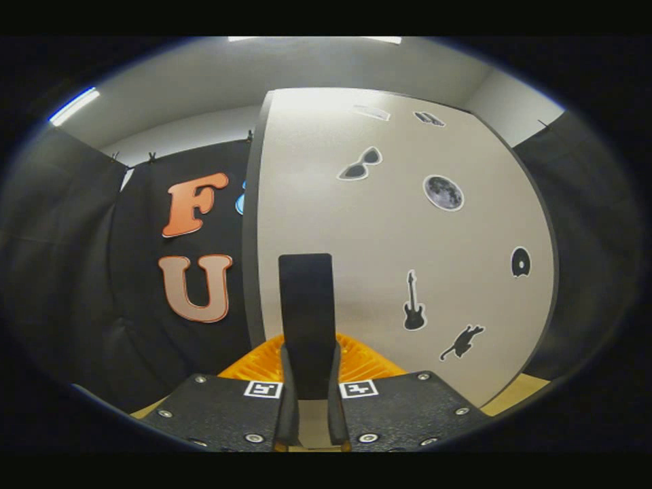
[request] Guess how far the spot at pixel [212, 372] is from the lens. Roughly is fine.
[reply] 0.39 meters.
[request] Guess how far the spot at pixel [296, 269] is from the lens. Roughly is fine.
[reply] 0.12 meters.
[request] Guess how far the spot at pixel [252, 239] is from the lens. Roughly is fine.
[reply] 0.17 meters.
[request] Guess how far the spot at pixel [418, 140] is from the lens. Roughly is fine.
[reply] 0.20 meters.
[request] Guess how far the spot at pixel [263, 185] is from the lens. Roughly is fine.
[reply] 0.18 meters.
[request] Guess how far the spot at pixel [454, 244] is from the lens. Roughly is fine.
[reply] 0.18 meters.
